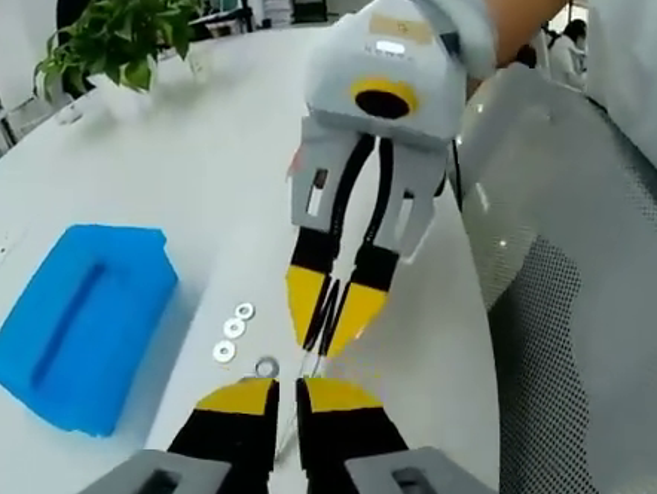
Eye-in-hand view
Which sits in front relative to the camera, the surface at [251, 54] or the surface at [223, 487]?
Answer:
the surface at [223, 487]
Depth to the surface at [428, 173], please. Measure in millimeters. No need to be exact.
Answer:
roughly 157 millimeters
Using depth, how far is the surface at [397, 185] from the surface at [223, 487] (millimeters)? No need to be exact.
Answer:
roughly 149 millimeters
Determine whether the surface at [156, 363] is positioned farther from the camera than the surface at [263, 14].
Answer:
no
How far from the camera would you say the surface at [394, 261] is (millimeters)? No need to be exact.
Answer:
roughly 160 millimeters
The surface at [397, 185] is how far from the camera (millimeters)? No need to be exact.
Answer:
roughly 159 millimeters
